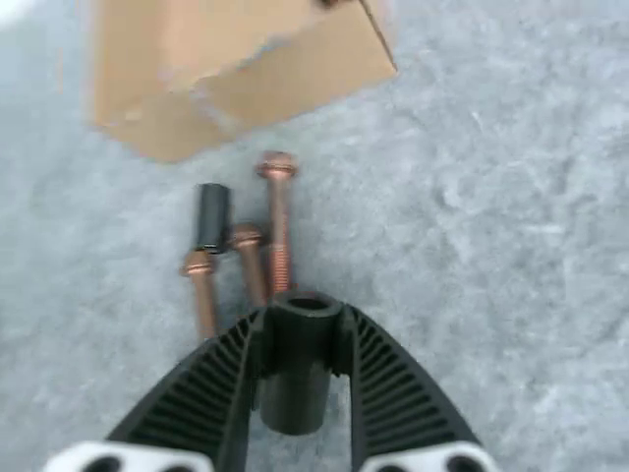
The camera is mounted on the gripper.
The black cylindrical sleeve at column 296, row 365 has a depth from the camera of 12.4 cm.
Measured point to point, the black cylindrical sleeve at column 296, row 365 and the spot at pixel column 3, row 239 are 31.2 cm apart.
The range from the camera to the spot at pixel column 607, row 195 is 16.2 cm.
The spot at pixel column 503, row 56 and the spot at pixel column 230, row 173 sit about 14.6 cm from each other.
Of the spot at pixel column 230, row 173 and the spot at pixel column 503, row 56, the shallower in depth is the spot at pixel column 503, row 56.
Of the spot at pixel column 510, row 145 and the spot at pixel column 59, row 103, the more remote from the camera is the spot at pixel column 59, row 103.
